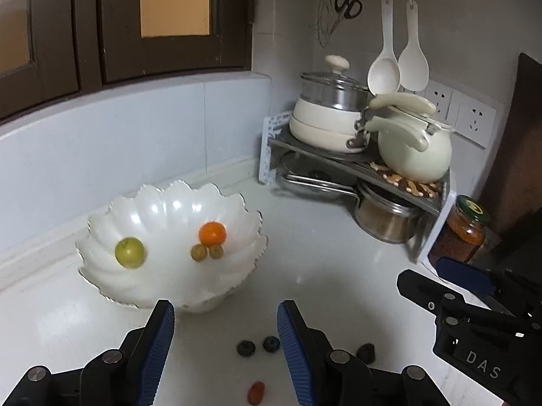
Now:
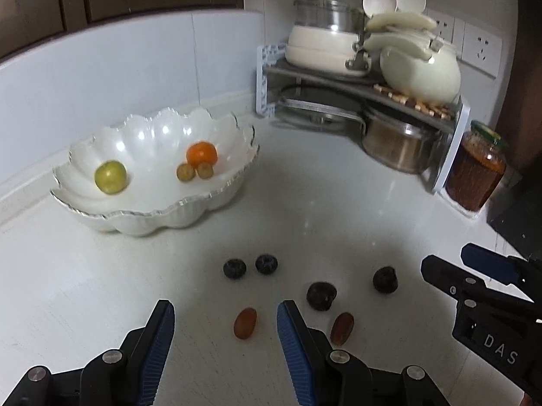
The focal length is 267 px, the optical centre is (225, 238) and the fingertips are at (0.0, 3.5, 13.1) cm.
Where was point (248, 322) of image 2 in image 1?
[258, 392]
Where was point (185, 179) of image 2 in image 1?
[198, 258]
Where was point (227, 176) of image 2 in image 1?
[237, 258]
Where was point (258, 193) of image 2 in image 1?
[263, 272]
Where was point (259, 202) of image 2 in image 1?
[264, 282]
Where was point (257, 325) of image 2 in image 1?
[265, 394]
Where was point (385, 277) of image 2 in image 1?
[367, 354]
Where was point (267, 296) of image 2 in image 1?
[272, 370]
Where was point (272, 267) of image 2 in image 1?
[277, 347]
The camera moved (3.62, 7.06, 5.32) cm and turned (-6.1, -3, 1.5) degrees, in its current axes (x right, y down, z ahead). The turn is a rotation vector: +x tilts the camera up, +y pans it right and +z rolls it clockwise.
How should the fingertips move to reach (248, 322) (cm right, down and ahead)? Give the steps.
In image 1: (258, 392)
Lens distortion: too large to triangulate
Estimated depth ≈ 21.9 cm
Right of the camera ≈ 2.0 cm
Down from the camera ≈ 7.1 cm
Offset = (right, down, depth) - fingertips = (2.0, 7.1, 21.9) - (0.0, 3.5, 13.1) = (2.0, 3.6, 8.8) cm
If I closed now, would that point be between the fingertips? no
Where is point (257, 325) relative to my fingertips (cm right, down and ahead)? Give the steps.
In image 1: (265, 394)
Lens distortion: too large to triangulate
Estimated depth ≈ 22.9 cm
Right of the camera ≈ 2.9 cm
Down from the camera ≈ 7.8 cm
Offset = (right, down, depth) - fingertips = (2.9, 7.8, 22.9) - (0.0, 3.5, 13.1) = (2.9, 4.3, 9.8) cm
If I closed now, would that point be between the fingertips? no
